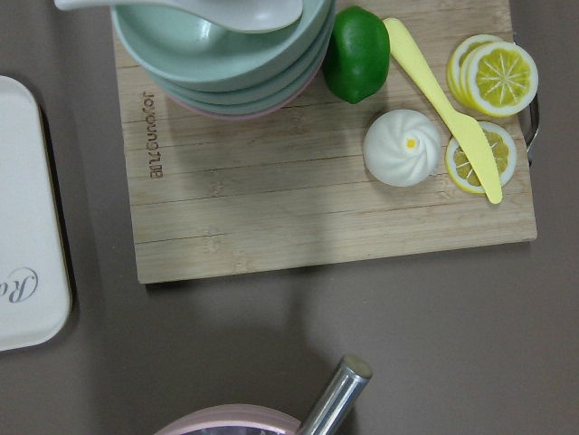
> Tell me the distance between the camera and the wooden board at (326, 190). In cm, please. Tell me briefly.
Roughly 34.3 centimeters.
> Out of pixel (133, 43) and pixel (90, 313), which is closer in? Tell me briefly.
pixel (133, 43)
> dist the wooden board at (326, 190) to pixel (494, 271) in cm? Tell me briefly.
About 16.3 centimeters.
> At what distance from the camera does pixel (192, 368) appear in cm? Tell me briefly.
Its depth is about 35.5 centimeters.
